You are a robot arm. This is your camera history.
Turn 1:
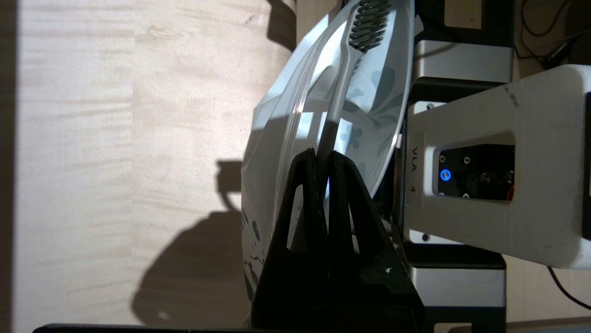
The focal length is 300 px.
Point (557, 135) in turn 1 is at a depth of 20.0 cm.
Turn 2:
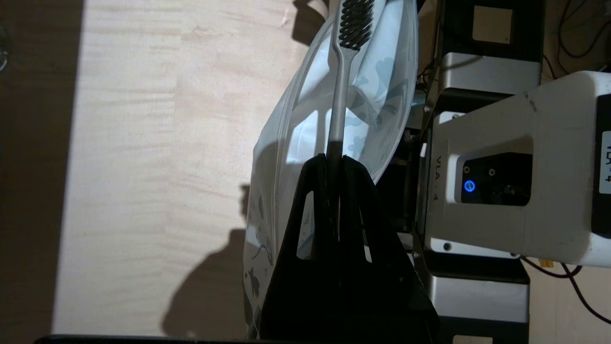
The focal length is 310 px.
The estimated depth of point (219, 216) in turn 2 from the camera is 26.2 cm.
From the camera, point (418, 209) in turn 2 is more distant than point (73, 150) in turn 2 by 21.7 cm.
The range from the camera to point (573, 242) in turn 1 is 18.6 cm.
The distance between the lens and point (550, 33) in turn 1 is 113.7 cm.
